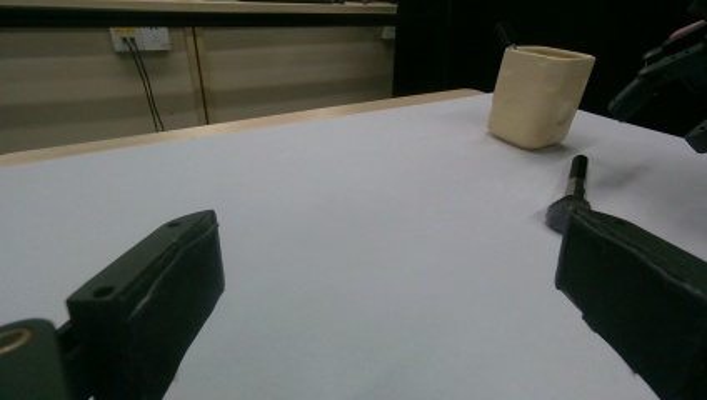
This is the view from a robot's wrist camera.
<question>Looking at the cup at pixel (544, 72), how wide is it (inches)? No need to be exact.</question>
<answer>4 inches</answer>
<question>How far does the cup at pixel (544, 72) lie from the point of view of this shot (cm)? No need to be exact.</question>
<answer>The depth is 40 centimeters.</answer>
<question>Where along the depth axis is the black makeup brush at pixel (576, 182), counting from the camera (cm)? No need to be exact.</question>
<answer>I'd estimate 34 centimeters.</answer>
